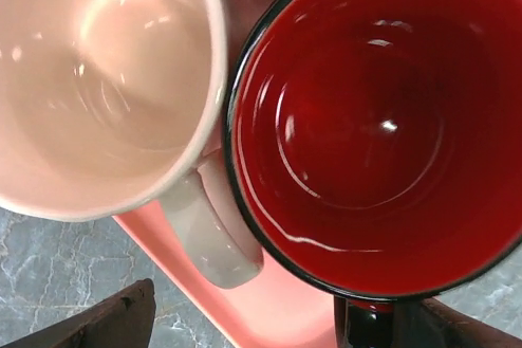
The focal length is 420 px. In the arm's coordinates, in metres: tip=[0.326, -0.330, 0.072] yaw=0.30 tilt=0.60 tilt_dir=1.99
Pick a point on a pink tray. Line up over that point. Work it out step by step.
Pink tray: at (274, 318)
Spot straight below the gripper: (277, 243)
Offset right in the picture: about -0.002 m
Offset up in the picture: about -0.040 m
Picture right, in the arm's axes = (cos(yaw), sin(yaw)) = (cos(0.30), sin(0.30)) = (0.955, 0.296)
Picture up, in the arm's axes = (-sin(yaw), cos(yaw)) = (-0.296, 0.955)
Move = offset right * picture right + offset up * picture up = -0.002 * (0.955, 0.296) + (-0.040) * (-0.296, 0.955) = (0.010, -0.039) m
New position = tip + move = (0.326, -0.330) + (0.010, -0.039) = (0.336, -0.369) m
Distance to move = sqrt(0.010^2 + (-0.039)^2) = 0.040 m
Lined up to begin with (within 0.02 m)? 0.040 >= 0.02, so no
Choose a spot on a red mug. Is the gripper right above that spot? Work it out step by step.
Red mug: at (401, 115)
Spot straight below the gripper: (277, 243)
Offset right in the picture: about 0.049 m
Offset up in the picture: about 0.060 m
Picture right, in the arm's axes = (cos(yaw), sin(yaw)) = (cos(0.30), sin(0.30)) = (0.955, 0.296)
Picture up, in the arm's axes = (-sin(yaw), cos(yaw)) = (-0.296, 0.955)
Move = offset right * picture right + offset up * picture up = 0.049 * (0.955, 0.296) + 0.060 * (-0.296, 0.955) = (0.029, 0.072) m
New position = tip + move = (0.326, -0.330) + (0.029, 0.072) = (0.355, -0.258) m
Distance to move = sqrt(0.029^2 + 0.072^2) = 0.078 m
Lined up (within 0.02 m)? 0.078 >= 0.02, so no
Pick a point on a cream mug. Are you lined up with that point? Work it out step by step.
Cream mug: at (93, 149)
Spot straight below the gripper: (277, 243)
Offset right in the picture: about -0.057 m
Offset up in the picture: about 0.050 m
Picture right, in the arm's axes = (cos(yaw), sin(yaw)) = (cos(0.30), sin(0.30)) = (0.955, 0.296)
Picture up, in the arm's axes = (-sin(yaw), cos(yaw)) = (-0.296, 0.955)
Move = offset right * picture right + offset up * picture up = -0.057 * (0.955, 0.296) + 0.050 * (-0.296, 0.955) = (-0.069, 0.031) m
New position = tip + move = (0.326, -0.330) + (-0.069, 0.031) = (0.257, -0.299) m
Distance to move = sqrt((-0.069)^2 + 0.031^2) = 0.076 m
Lined up (within 0.02 m)? 0.076 >= 0.02, so no
